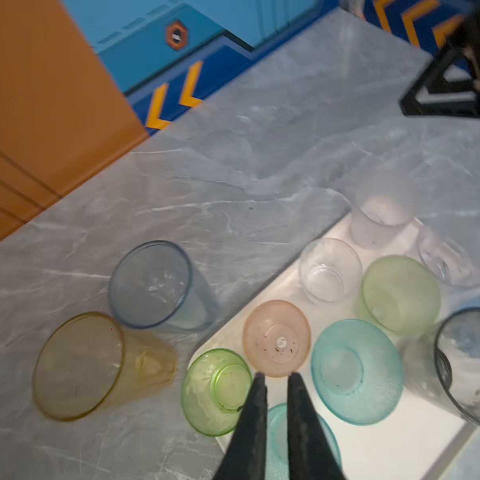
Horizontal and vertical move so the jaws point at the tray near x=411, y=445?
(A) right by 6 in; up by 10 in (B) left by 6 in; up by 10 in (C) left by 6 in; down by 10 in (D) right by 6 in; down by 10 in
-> (D) right by 6 in; down by 10 in
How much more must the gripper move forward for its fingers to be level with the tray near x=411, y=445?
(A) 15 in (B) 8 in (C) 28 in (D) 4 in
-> (D) 4 in
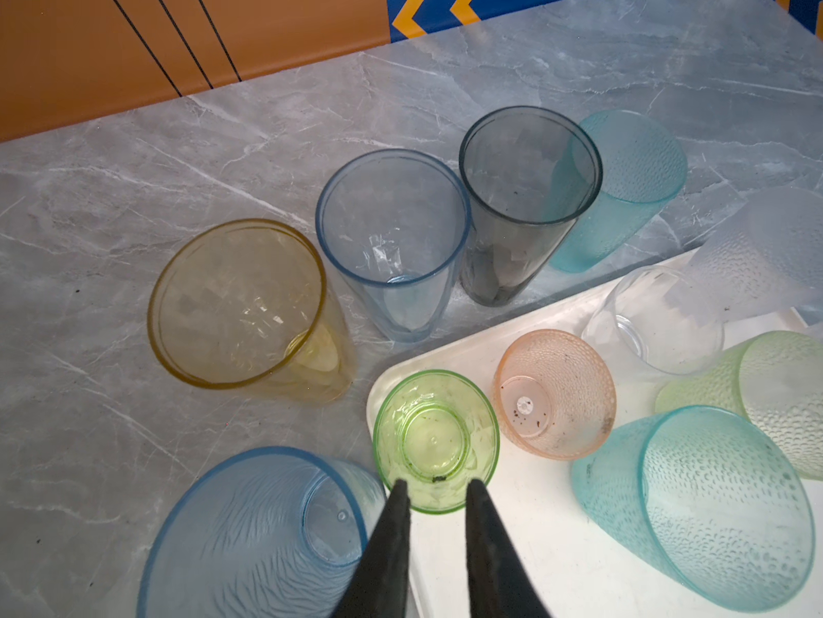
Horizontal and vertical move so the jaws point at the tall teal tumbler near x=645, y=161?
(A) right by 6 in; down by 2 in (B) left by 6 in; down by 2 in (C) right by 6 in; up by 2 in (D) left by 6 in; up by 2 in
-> (C) right by 6 in; up by 2 in
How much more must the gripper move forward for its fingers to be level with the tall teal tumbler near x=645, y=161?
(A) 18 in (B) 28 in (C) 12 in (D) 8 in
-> (D) 8 in
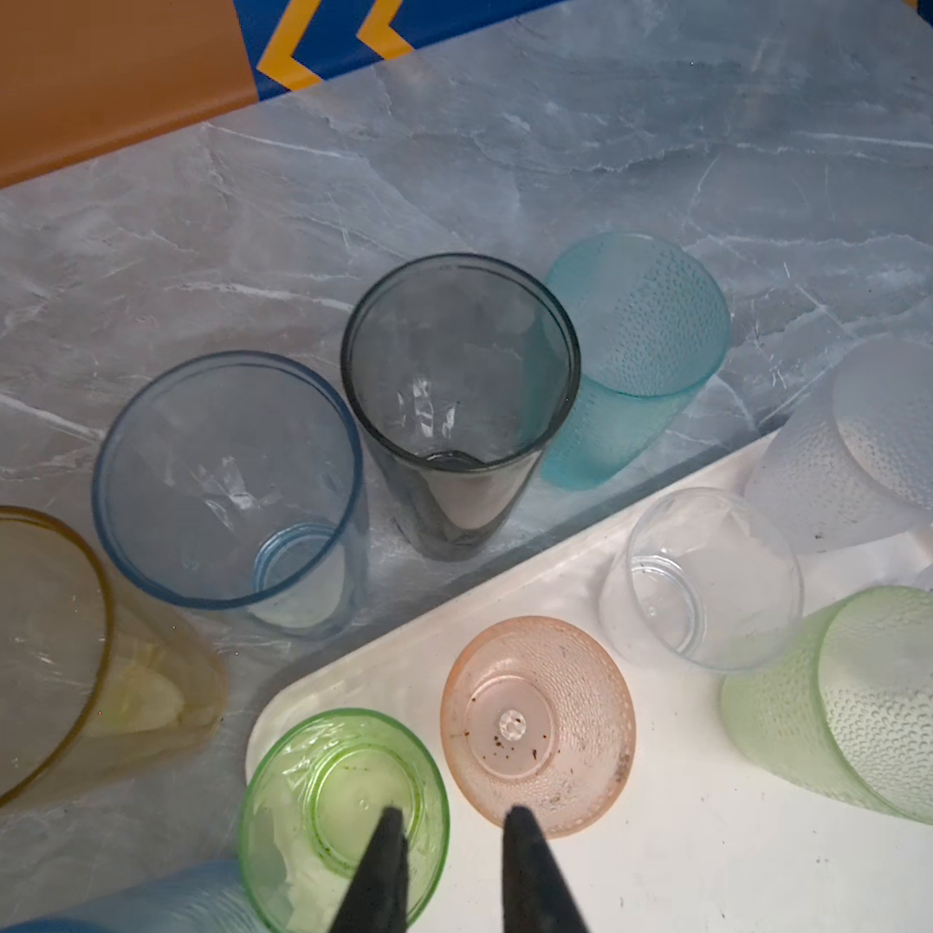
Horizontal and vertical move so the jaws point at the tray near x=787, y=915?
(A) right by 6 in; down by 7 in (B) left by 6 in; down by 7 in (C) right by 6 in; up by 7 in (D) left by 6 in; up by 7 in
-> (A) right by 6 in; down by 7 in
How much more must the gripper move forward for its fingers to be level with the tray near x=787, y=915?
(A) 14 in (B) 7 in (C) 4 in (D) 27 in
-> (C) 4 in
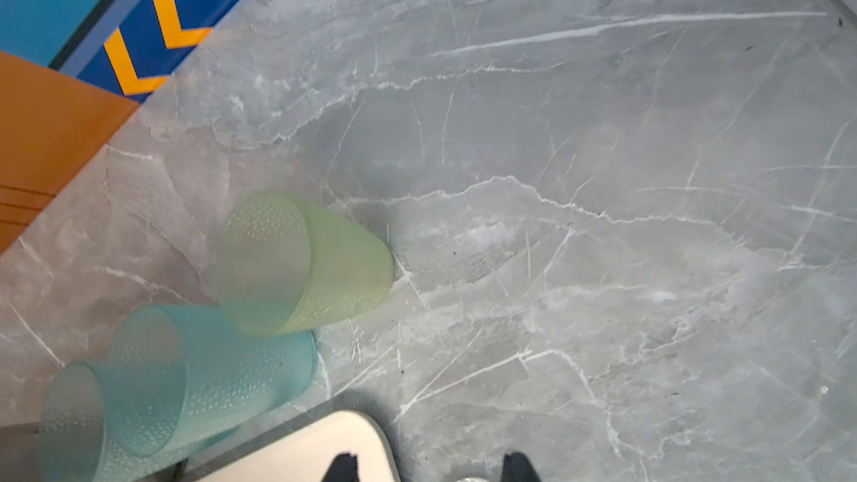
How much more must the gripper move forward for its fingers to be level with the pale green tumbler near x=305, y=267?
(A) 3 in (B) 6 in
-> (B) 6 in
